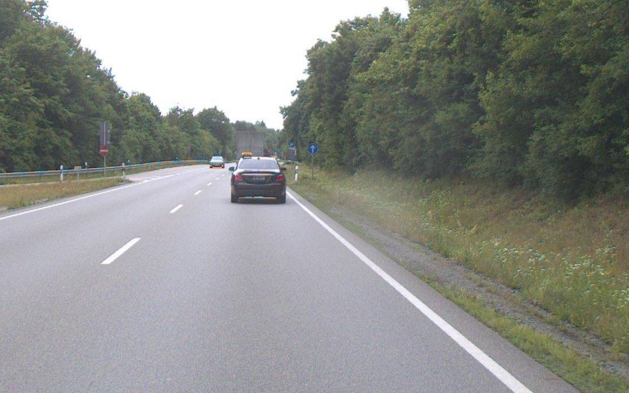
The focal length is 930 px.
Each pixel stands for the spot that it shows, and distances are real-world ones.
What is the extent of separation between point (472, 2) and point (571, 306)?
15.5m

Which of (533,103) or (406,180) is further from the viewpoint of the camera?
(406,180)

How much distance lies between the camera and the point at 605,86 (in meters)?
18.6

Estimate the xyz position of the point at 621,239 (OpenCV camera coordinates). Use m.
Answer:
(5.35, 0.71, 16.68)

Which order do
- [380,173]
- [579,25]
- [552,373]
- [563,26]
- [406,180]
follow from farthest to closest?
1. [380,173]
2. [406,180]
3. [563,26]
4. [579,25]
5. [552,373]

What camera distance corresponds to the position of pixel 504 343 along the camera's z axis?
26.2ft

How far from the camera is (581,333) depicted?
8.76m

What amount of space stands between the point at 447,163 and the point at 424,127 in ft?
9.39

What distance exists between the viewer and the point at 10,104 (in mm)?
67281

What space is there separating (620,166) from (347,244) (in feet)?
19.2

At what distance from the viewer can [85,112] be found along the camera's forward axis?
76.3 metres

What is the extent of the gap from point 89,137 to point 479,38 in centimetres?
5580

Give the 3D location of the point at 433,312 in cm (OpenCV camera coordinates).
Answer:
(119, 111, 952)

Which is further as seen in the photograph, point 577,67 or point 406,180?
point 406,180

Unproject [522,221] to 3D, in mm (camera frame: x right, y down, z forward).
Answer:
(4738, 531, 21638)

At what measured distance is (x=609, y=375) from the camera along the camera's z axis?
22.4ft

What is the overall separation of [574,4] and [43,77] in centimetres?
6043

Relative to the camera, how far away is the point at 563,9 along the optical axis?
20.3 m

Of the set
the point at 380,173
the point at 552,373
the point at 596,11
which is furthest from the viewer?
the point at 380,173

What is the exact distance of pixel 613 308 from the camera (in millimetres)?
8674

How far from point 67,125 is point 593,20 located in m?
62.7

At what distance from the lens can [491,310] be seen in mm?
9676

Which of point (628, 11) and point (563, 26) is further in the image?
point (563, 26)
